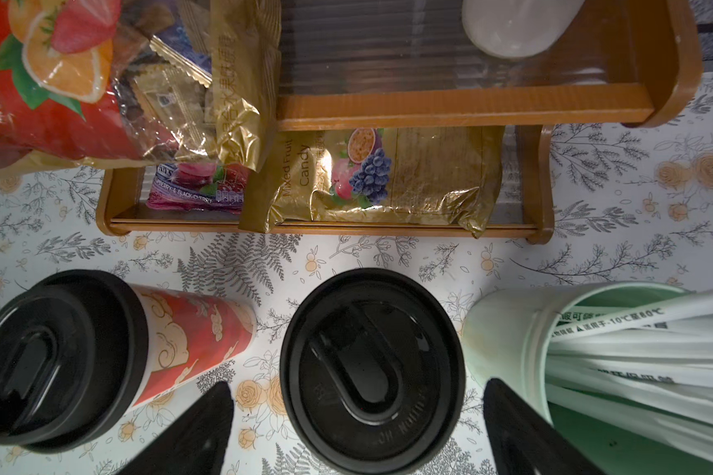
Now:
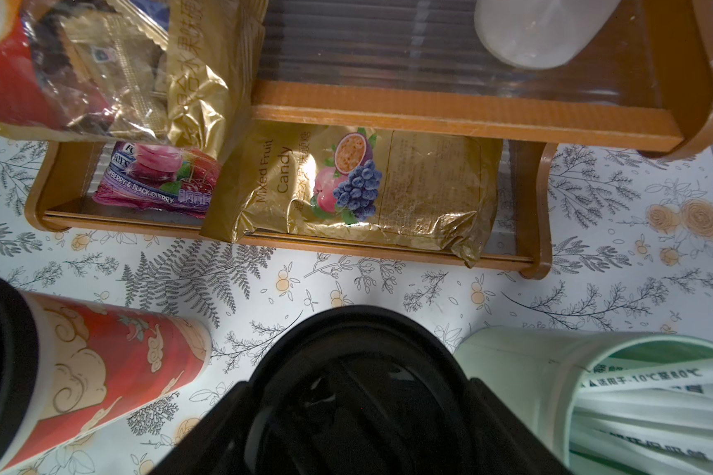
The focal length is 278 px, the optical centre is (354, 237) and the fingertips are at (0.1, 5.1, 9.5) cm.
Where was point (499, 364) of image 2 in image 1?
[497, 319]
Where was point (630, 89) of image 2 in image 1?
[611, 65]
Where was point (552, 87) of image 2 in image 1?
[538, 72]
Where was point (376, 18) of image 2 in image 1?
[376, 26]
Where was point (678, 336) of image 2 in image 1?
[655, 283]
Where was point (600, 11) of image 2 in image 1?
[574, 1]
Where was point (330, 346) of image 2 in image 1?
[342, 297]
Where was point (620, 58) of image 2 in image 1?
[601, 37]
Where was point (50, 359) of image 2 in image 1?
[153, 329]
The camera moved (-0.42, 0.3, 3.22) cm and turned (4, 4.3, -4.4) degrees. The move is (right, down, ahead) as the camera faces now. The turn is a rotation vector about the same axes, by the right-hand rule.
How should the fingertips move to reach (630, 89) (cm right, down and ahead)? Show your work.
Same point in image 1: (611, 65)
Lens distortion: small
With the camera's turn undone = (611, 65) rotated by (-4, -4.3, 4.4) degrees = (577, 118)
Disparity in x = 577 - 630 = -53 px
Pixels from centre = 577 - 354 = 223 px
Depth = (focal length * move right - pixels from centre * move ahead) / disparity = (278 * (-0.42) - 223 * 3.22) / (-53) = (-116.76 - 718.06) / (-53) = -834.82 / (-53) = 15.8 cm
Right of the camera ≈ 15.7 cm
Down from the camera ≈ -7.9 cm
Offset = (right, down, depth) - fingertips = (15.7, -7.9, 15.8) - (0.1, 5.1, 9.5) = (15.6, -13.0, 6.3) cm
Would the fingertips close on that exact spot? no
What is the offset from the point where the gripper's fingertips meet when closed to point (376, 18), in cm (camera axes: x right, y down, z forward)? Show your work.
Same point in image 1: (376, 26)
Lens distortion: small
With the camera's turn undone = (376, 26) rotated by (-4, -4.3, 4.4) degrees = (369, 57)
Disparity in y = 57 - 18 = 39 px
Pixels from centre = 57 - 237 = -180 px
Depth = (focal length * move down - pixels from centre * move ahead) / disparity = (278 * 0.3 - (-180) * 3.22) / 39 = (83.4 - (-579.6)) / 39 = 663 / 39 = 17.0 cm
Right of the camera ≈ 1.3 cm
Down from the camera ≈ -12.5 cm
Offset = (right, down, depth) - fingertips = (1.3, -12.5, 17.0) - (0.1, 5.1, 9.5) = (1.2, -17.6, 7.5) cm
Would the fingertips close on that exact spot? no
